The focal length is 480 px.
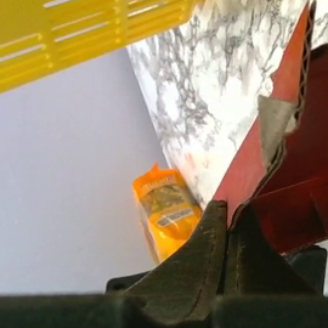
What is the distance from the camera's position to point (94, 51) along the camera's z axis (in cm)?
35.3

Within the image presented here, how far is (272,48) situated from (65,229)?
23.65 inches

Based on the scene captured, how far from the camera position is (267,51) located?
0.899ft

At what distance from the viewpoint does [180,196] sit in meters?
0.661

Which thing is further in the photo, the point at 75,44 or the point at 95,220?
the point at 95,220

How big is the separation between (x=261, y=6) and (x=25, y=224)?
0.625 m

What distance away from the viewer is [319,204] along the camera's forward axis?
189 millimetres

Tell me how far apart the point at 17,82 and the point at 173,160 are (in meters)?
0.402

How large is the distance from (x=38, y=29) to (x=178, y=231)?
36.5 cm

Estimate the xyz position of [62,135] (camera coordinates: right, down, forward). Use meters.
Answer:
(-0.163, -0.047, 0.827)

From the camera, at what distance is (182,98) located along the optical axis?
53.3cm

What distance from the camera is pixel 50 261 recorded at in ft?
2.596

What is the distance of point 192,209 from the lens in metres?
0.636

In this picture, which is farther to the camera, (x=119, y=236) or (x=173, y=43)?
(x=119, y=236)

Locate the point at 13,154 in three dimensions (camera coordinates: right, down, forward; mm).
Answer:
(-234, -15, 816)

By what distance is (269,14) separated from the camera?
25.8 centimetres
